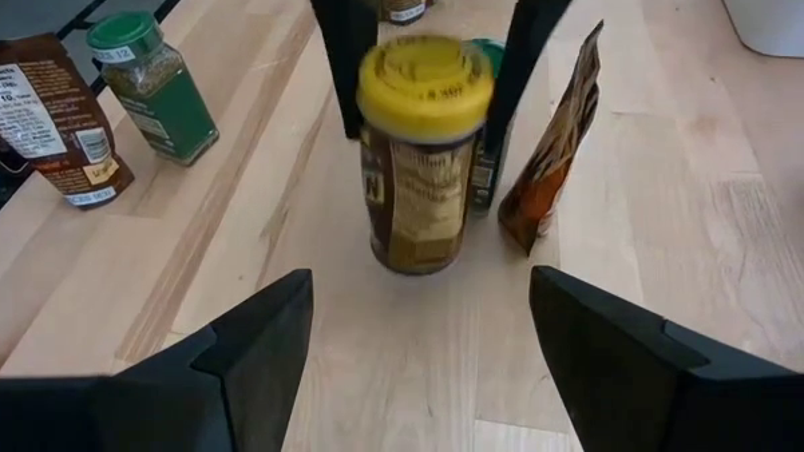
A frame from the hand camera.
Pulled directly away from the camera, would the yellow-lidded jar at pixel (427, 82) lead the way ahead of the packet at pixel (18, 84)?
no
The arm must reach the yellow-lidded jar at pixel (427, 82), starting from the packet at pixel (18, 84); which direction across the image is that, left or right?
right
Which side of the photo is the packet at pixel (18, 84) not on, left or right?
right
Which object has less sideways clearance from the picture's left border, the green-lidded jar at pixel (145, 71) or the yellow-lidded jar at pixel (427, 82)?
the green-lidded jar
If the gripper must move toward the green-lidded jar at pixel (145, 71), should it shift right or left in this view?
left
